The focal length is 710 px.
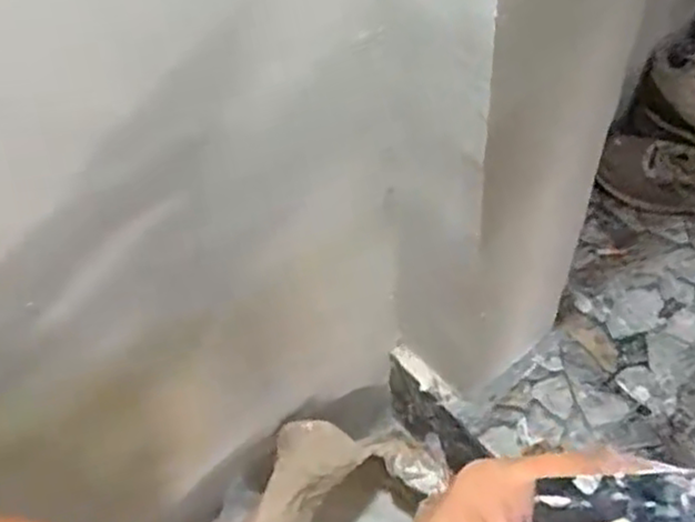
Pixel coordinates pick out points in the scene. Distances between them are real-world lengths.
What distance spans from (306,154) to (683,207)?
28.85 inches

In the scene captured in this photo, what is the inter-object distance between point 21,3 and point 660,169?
1.001 m

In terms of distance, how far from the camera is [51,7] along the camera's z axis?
365 millimetres

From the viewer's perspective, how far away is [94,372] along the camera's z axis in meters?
0.634

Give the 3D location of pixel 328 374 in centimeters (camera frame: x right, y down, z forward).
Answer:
(-2.7, 14.9, 96.4)

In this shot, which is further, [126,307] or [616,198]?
[616,198]

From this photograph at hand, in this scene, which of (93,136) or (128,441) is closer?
(93,136)

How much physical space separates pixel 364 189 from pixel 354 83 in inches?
4.84

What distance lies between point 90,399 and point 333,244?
280mm

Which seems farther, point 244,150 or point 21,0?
point 244,150

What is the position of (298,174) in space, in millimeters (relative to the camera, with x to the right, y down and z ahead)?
(-47, -81, 659)

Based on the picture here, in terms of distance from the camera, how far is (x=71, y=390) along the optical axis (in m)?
0.622

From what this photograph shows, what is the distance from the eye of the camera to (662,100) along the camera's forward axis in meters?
1.087

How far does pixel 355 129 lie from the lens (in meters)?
0.661

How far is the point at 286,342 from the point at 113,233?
33.3 cm

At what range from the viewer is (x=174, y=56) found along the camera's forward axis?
47.2cm

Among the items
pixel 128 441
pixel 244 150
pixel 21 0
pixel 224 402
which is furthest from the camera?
pixel 224 402

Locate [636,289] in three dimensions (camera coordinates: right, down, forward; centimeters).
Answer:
(43.1, 4.0, 109.4)

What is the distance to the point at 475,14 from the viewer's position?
0.494m

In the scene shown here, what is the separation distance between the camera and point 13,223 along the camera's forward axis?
0.489 m

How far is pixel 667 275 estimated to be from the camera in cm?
110.1

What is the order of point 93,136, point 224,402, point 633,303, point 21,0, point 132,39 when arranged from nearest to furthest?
point 21,0 → point 132,39 → point 93,136 → point 224,402 → point 633,303

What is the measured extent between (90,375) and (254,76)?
0.301 meters
